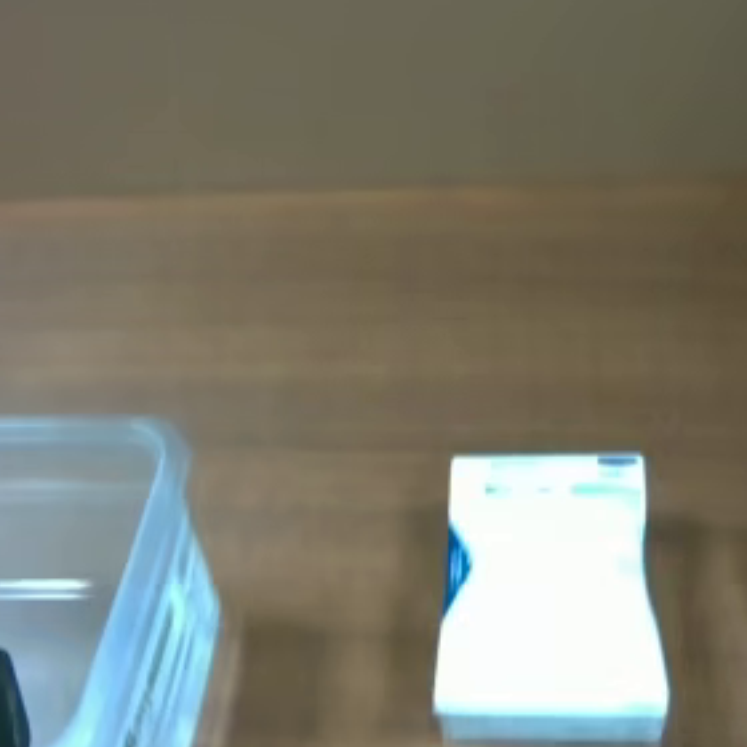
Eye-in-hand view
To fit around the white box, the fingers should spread 7.4 centimeters.
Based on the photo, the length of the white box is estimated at 11.1 centimeters.
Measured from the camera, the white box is 29.7 centimeters away.
